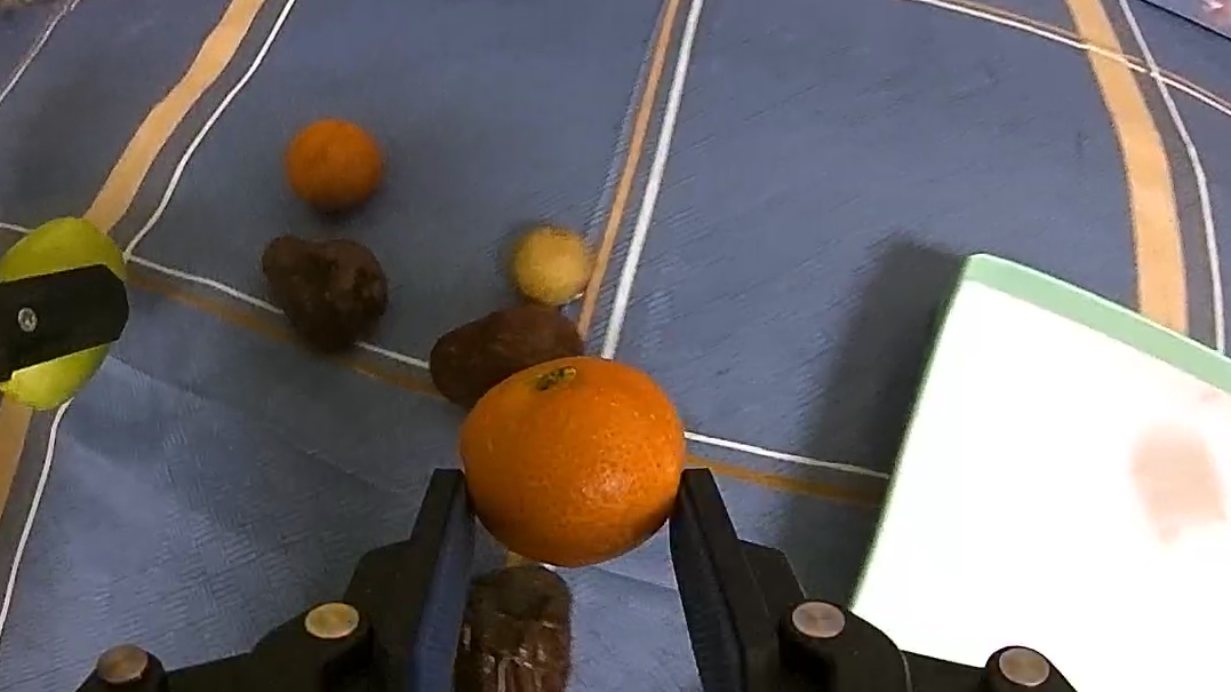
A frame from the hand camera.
Is it true or false that the dark wrinkled fruit at (329,289) lies on the side of the orange at (570,450) opposite the left? false
If someone pokes the right side of the orange at (570,450) from the camera's perspective, does it slide farther or closer with respect to the dark wrinkled fruit at (329,289)? closer
If a depth image from this camera shows near things brighter, would the orange at (570,450) appear brighter than the dark wrinkled fruit at (329,289)? yes
